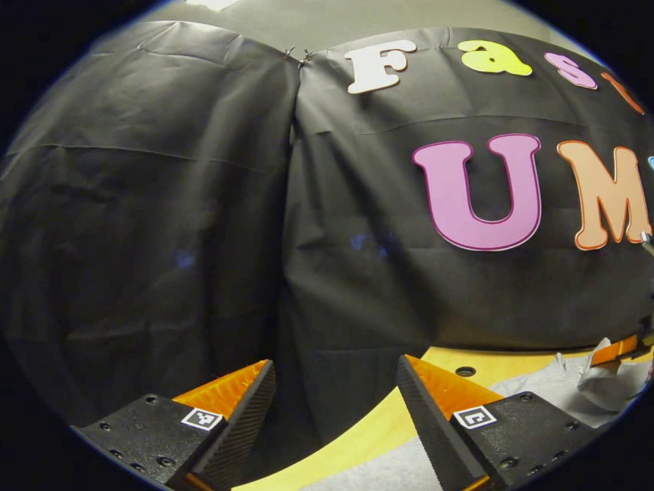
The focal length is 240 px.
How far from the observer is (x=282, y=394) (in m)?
0.62

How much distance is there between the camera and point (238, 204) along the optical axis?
587 mm

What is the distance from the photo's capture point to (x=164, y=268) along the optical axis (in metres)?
0.41

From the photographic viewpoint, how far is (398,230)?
0.64m

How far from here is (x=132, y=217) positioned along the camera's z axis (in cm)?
35.9

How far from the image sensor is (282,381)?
638 mm

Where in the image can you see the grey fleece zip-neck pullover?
[367, 483]

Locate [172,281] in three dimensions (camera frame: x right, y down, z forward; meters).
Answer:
(-0.320, 0.081, 0.414)

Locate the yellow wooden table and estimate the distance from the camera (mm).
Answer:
(374,424), 316 mm

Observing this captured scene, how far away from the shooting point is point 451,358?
0.52 meters

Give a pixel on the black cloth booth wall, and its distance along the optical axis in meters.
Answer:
(158, 206), 0.407 meters

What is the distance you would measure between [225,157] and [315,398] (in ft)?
2.98

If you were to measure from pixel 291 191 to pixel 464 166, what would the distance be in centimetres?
53.2

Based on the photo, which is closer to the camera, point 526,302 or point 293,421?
point 526,302

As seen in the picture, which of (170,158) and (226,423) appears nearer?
(226,423)

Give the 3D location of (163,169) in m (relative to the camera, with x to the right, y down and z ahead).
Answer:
(-0.362, -0.194, 0.414)

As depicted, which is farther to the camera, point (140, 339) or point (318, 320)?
point (318, 320)

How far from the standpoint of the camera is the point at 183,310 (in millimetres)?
419

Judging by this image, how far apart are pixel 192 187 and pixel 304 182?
0.38 metres

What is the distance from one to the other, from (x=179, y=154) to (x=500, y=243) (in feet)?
2.62
